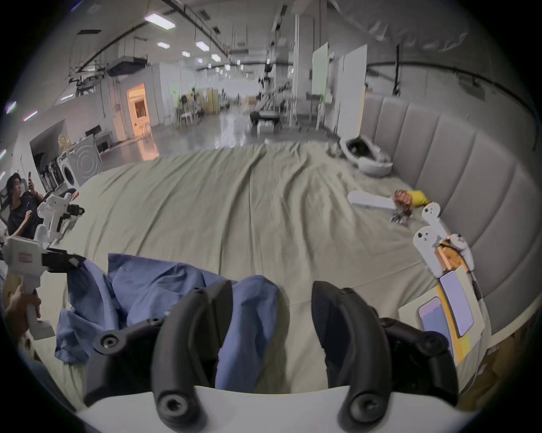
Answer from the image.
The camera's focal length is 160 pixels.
Point to any shirt.
(x=250, y=316)
Which is farther out, pixel (x=239, y=194) or pixel (x=308, y=226)? Answer in a sentence.
Between pixel (x=239, y=194) and pixel (x=308, y=226), the more distant from the lens is pixel (x=239, y=194).
How far away does pixel (x=190, y=101) sit from the point where this was shot? Answer in a sentence.
Pixel (x=190, y=101) appears at a camera distance of 4.573 metres.
